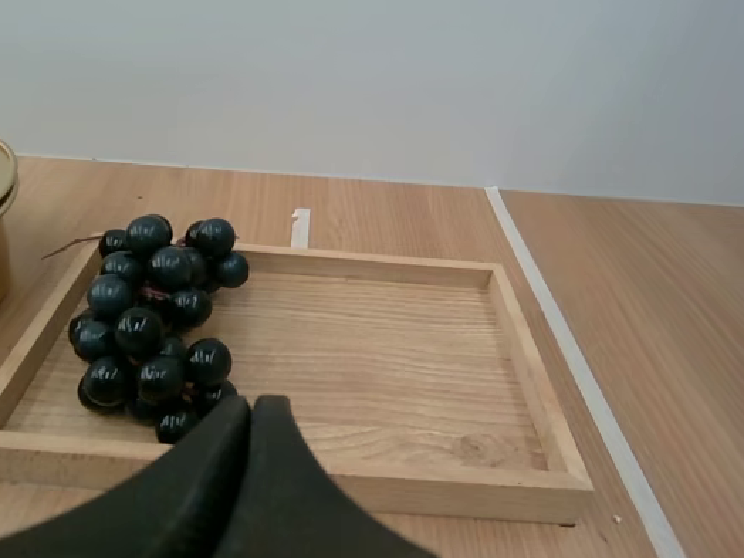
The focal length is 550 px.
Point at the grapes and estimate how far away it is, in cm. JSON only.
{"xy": [154, 321], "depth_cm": 23.6}
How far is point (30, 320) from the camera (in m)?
0.32
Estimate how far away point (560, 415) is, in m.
0.25
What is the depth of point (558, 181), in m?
0.48
